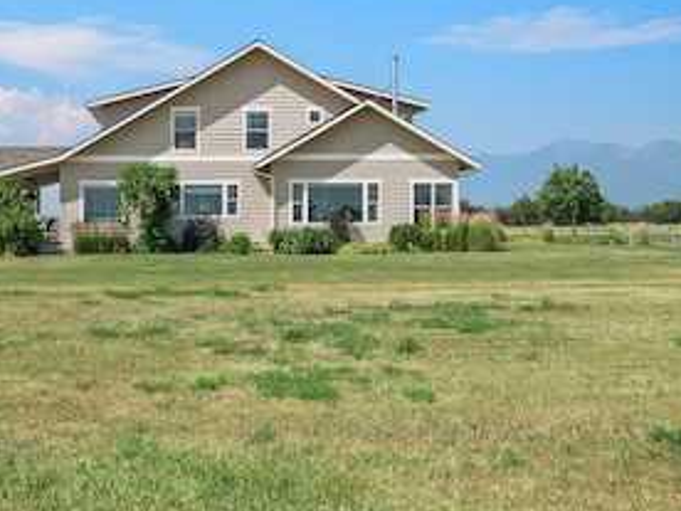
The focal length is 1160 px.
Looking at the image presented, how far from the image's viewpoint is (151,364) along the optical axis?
14.2 meters

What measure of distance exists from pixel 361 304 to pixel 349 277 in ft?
26.9

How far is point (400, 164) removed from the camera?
45.2 metres

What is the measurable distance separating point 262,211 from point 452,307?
23.7 meters

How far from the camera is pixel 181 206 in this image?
44939 mm

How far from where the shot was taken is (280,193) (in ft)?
147

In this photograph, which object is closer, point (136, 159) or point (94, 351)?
point (94, 351)

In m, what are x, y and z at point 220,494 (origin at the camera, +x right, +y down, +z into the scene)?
(-0.81, 1.60, 7.88)

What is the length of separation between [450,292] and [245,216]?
1965 cm

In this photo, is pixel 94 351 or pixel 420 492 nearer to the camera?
pixel 420 492

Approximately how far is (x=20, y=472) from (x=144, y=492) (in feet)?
3.60

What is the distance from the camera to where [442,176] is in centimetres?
4560

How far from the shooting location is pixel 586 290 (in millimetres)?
27561

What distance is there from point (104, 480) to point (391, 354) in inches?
300

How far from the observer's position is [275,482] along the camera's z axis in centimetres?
828

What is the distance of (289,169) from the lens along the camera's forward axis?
147 feet

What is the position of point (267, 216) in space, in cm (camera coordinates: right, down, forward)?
(-286, -154, 4527)

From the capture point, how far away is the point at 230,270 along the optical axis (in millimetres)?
33490

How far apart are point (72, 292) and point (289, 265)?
11979mm

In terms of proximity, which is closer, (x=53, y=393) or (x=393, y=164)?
(x=53, y=393)

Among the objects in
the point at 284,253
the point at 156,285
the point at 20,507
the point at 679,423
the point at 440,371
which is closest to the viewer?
the point at 20,507

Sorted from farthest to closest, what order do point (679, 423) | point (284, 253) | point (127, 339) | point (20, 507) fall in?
point (284, 253) → point (127, 339) → point (679, 423) → point (20, 507)

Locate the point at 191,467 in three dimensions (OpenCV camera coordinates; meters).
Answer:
(-1.11, 1.56, 8.61)
